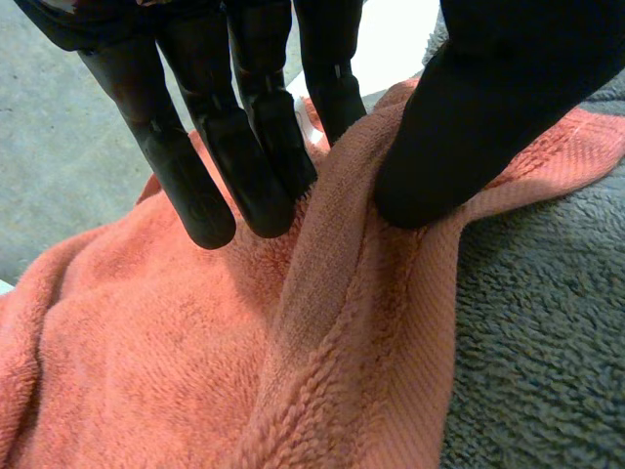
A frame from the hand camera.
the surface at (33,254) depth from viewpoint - 468 millimetres
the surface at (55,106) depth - 436 millimetres
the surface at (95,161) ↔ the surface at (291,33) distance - 301 millimetres
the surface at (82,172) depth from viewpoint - 465 millimetres
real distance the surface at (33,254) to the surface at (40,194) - 75 millimetres
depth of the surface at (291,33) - 509 millimetres
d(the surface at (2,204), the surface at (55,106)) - 130 millimetres
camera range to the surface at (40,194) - 455 millimetres
